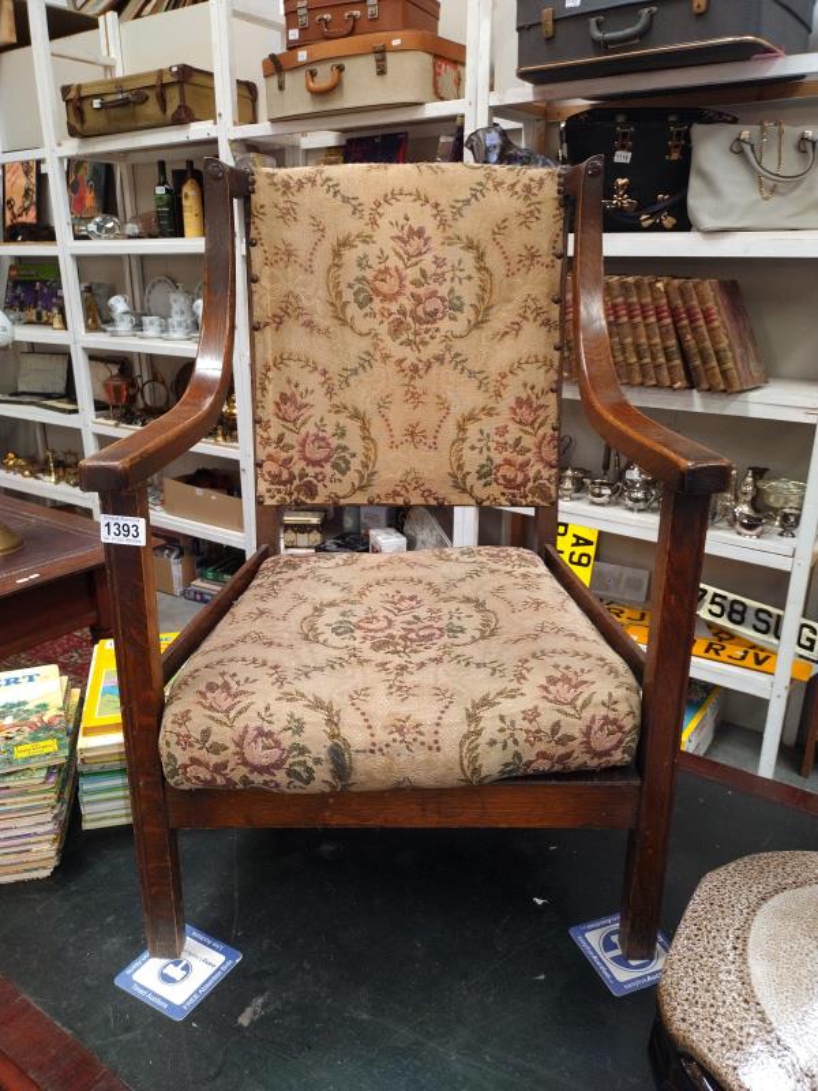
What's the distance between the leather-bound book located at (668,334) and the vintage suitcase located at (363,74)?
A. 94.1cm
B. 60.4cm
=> A
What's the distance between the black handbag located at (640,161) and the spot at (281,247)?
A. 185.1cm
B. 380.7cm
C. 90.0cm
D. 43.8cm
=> C
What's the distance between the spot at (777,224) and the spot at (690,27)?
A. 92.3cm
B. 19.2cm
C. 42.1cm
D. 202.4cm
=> C
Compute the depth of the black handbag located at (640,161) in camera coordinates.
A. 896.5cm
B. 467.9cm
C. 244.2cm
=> C
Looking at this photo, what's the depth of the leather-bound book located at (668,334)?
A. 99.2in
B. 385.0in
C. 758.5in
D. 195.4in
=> A
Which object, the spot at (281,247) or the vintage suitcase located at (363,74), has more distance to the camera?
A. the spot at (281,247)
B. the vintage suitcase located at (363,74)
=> B
